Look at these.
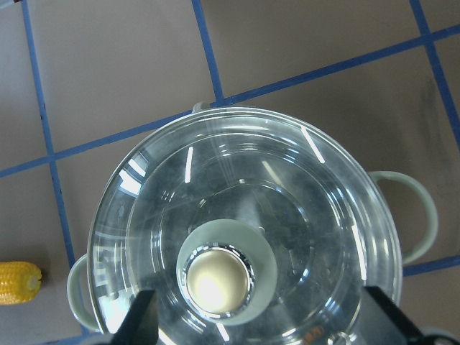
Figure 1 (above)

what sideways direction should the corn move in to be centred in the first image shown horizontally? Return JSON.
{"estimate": "right"}
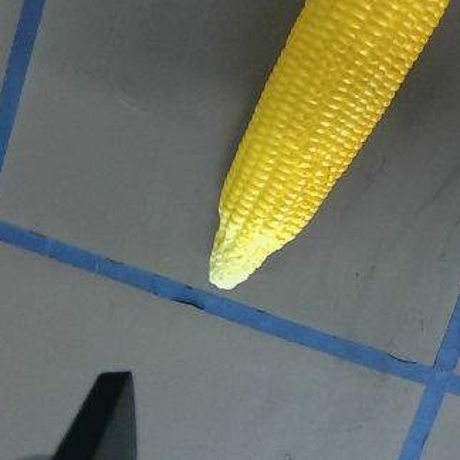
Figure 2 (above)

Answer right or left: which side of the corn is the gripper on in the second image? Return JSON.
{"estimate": "left"}
